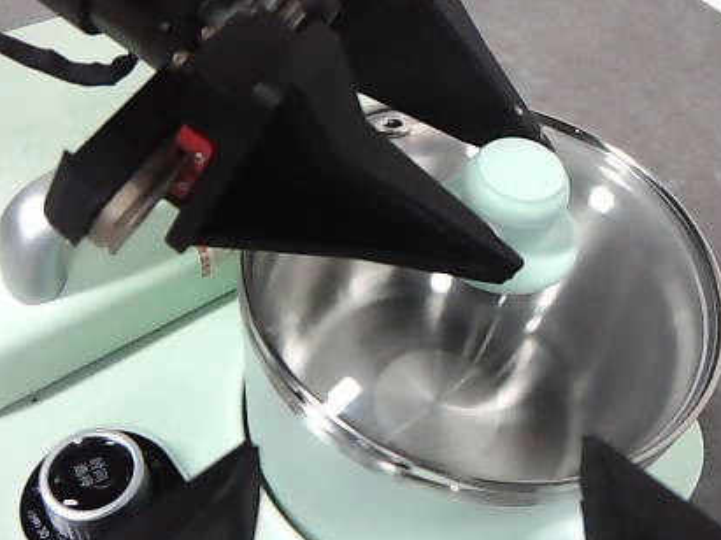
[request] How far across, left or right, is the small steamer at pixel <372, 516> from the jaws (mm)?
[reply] Something like 15mm to the left.
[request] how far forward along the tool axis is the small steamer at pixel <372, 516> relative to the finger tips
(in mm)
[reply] Close to 94mm.
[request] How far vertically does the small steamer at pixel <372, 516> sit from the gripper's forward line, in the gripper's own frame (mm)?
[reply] Roughly 83mm down.
